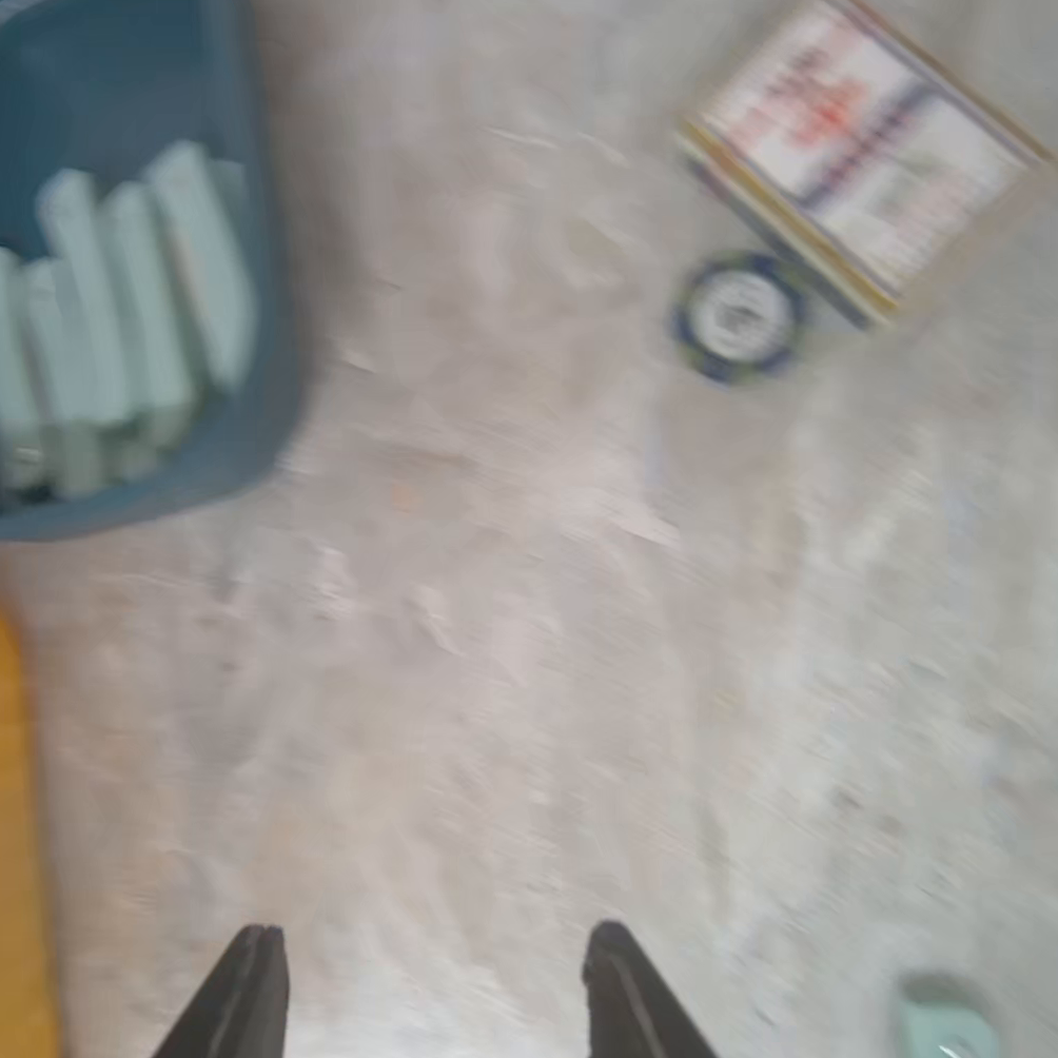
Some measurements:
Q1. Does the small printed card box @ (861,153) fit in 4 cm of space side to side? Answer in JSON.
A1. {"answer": false}

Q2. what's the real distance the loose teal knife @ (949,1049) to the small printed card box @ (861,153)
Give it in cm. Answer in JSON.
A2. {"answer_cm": 25}

